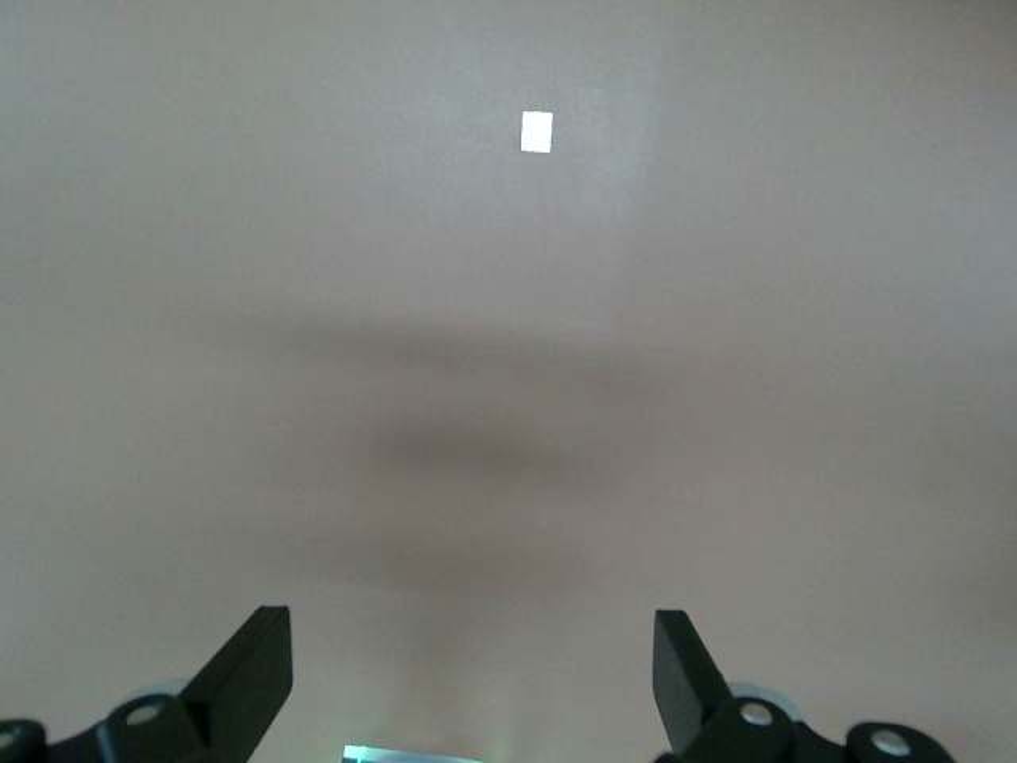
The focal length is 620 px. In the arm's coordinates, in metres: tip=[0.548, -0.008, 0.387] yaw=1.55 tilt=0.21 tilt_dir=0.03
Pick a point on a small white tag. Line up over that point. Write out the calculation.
Small white tag: pixel (534, 120)
Going straight down, the gripper lands at: (496, 326)
Error right in the image ≈ 0.035 m
Error up in the image ≈ 0.170 m
Image right, in the arm's axes = (cos(yaw), sin(yaw)) = (cos(1.55), sin(1.55)) = (0.021, 1.000)
Image up, in the arm's axes = (-sin(yaw), cos(yaw)) = (-1.000, 0.021)
Move = error right · image right + error up · image up = 0.035 · (0.021, 1.000) + 0.170 · (-1.000, 0.021) = (-0.169, 0.039) m
Target = tip + move = (0.548, -0.008) + (-0.169, 0.039) = (0.379, 0.031) m
Length of the move = √((-0.169)² + 0.039²) = 0.173 m
Lined up already (within 0.02 m)? 0.173 ≥ 0.02, so no
